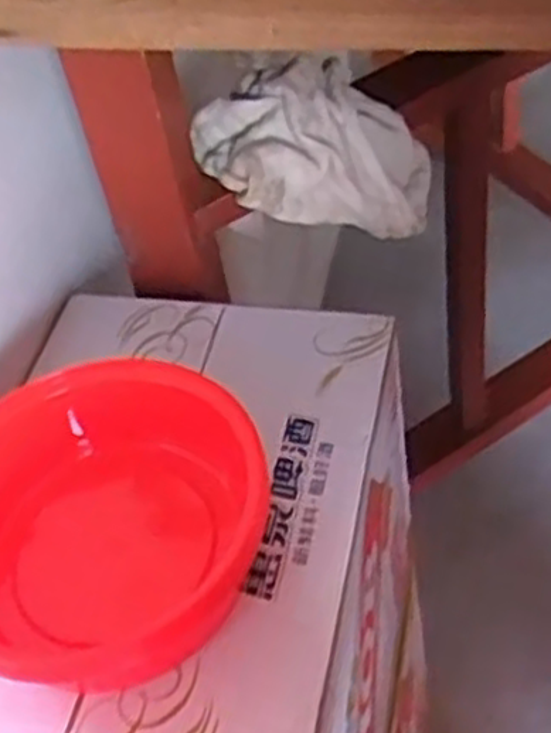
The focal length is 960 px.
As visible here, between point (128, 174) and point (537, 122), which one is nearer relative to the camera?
point (128, 174)

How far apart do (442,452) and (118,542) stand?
23.57 inches

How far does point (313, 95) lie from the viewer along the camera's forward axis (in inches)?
24.42

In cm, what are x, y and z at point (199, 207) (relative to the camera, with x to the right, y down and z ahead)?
(-5.0, -10.5, 62.7)

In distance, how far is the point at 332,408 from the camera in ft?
1.855

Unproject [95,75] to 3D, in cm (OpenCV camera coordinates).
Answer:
(-10.1, -16.3, 53.1)

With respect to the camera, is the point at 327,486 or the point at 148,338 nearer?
the point at 327,486

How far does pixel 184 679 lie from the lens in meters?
0.471

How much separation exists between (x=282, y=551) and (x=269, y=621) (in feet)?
0.123

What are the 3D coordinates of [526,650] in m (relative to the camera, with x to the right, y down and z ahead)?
(0.268, 0.302, 1.058)

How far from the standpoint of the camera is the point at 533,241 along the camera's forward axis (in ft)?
4.287

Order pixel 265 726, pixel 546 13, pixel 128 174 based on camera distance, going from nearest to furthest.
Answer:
pixel 546 13 → pixel 265 726 → pixel 128 174

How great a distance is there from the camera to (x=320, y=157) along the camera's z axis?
621mm

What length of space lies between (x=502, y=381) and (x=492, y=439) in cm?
6.6

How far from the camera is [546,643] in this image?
106.5 cm

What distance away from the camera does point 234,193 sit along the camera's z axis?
61.9cm

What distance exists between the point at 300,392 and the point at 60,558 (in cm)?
16.4

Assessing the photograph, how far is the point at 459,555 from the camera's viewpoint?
1.116 m

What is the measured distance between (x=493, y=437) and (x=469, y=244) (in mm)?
251

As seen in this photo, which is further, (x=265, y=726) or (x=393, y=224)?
(x=393, y=224)

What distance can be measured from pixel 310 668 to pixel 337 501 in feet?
0.292

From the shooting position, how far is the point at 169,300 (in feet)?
2.149

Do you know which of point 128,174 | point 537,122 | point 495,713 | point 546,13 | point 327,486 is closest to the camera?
point 546,13
